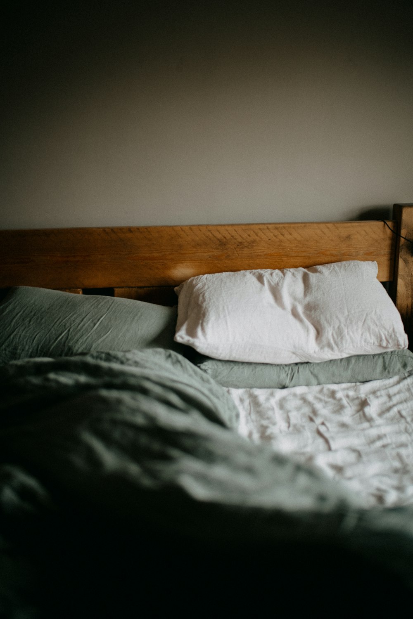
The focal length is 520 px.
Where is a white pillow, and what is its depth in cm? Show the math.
Position in the image: (290, 314)
Edges: (178, 314), (399, 314)
Size in the image = 399 - 178 = 221 px
True size ≈ 65.0 cm
Depth = focal length * true size / size in the image = 520 * 65.0 / 221 = 152.9 cm
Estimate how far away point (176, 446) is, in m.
0.958
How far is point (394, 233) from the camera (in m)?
1.801
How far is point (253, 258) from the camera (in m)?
1.798
